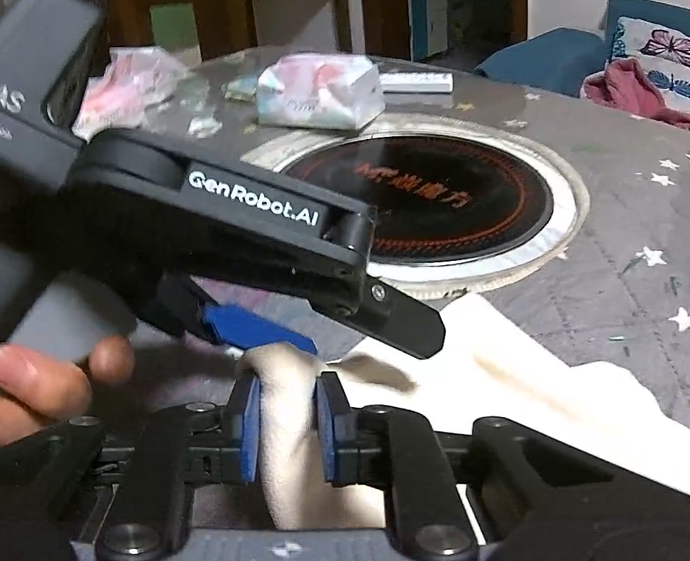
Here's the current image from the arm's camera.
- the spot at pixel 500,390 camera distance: 0.22 metres
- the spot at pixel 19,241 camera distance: 0.14 metres
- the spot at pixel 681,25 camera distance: 1.39 metres
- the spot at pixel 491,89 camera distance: 0.64 metres
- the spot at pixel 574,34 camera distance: 1.54 metres
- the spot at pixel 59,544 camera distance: 0.05 metres
